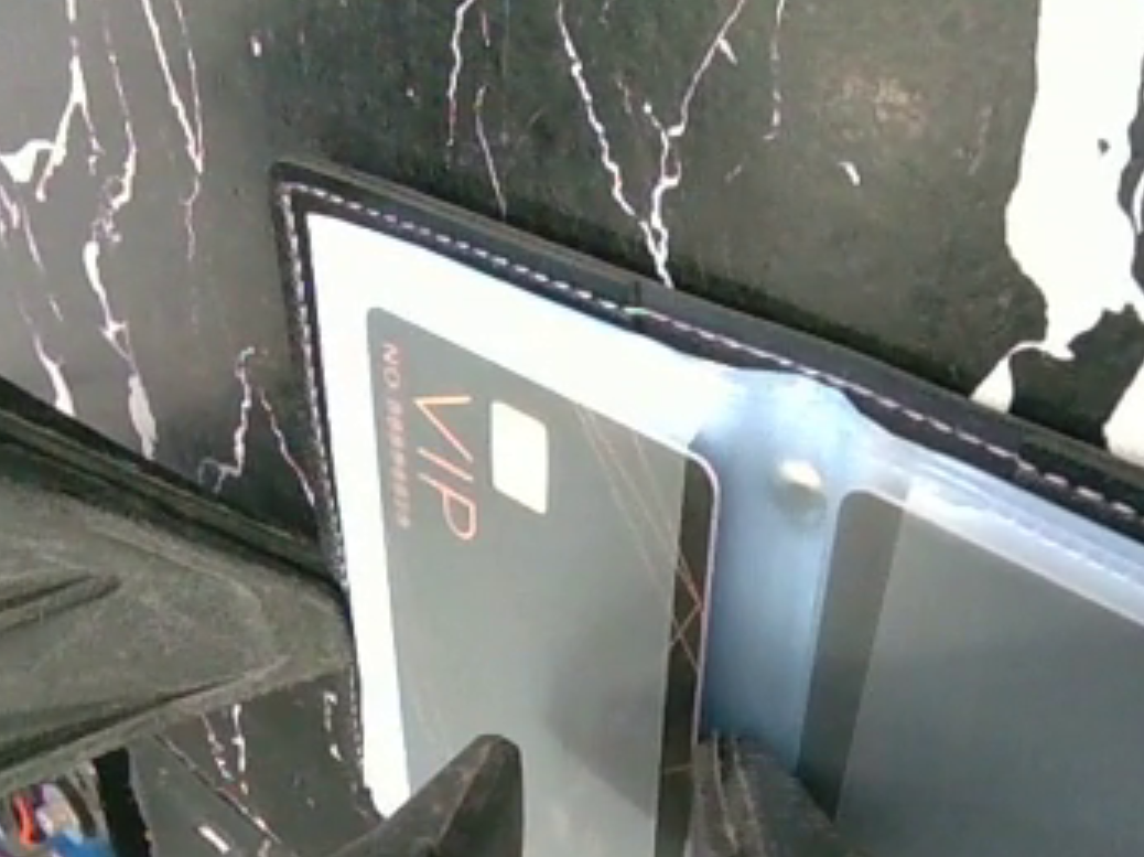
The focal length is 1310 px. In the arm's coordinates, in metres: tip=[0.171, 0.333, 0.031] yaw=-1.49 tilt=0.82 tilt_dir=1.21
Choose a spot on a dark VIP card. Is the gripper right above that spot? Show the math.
Dark VIP card: pixel (527, 633)
Spot straight below the gripper: (628, 744)
Offset right in the picture ≈ -0.016 m
Offset up in the picture ≈ 0.008 m
Picture right, in the arm's axes = (cos(yaw), sin(yaw)) = (cos(-1.49), sin(-1.49)) = (0.081, -0.997)
Picture up, in the arm's axes = (-sin(yaw), cos(yaw)) = (0.997, 0.081)
Move = offset right × picture right + offset up × picture up = -0.016 × (0.081, -0.997) + 0.008 × (0.997, 0.081) = (0.007, 0.017) m
Goal = tip + move = (0.171, 0.333) + (0.007, 0.017) = (0.178, 0.350) m
Distance to move = √(0.007² + 0.017²) = 0.018 m
Lined up (within 0.02 m)? 0.018 < 0.02, so yes
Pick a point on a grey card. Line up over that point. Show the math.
Grey card: pixel (1122, 749)
Spot straight below the gripper: (628, 744)
Offset right in the picture ≈ 0.053 m
Offset up in the picture ≈ 0.026 m
Picture right, in the arm's axes = (cos(yaw), sin(yaw)) = (cos(-1.49), sin(-1.49)) = (0.081, -0.997)
Picture up, in the arm's axes = (-sin(yaw), cos(yaw)) = (0.997, 0.081)
Move = offset right × picture right + offset up × picture up = 0.053 × (0.081, -0.997) + 0.026 × (0.997, 0.081) = (0.030, -0.051) m
Goal = tip + move = (0.171, 0.333) + (0.030, -0.051) = (0.201, 0.282) m
Distance to move = √(0.030² + (-0.051)²) = 0.059 m
Lined up before moving (within 0.02 m)? 0.059 ≥ 0.02, so no
